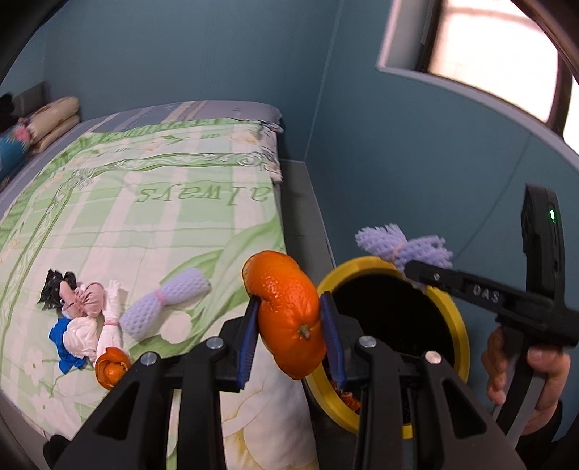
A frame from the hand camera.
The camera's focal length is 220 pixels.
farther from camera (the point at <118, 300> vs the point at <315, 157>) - The point at <315, 157>.
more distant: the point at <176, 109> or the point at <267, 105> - The point at <267, 105>.
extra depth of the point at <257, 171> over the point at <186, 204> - 5.1 inches.
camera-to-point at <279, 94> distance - 52.6 inches.
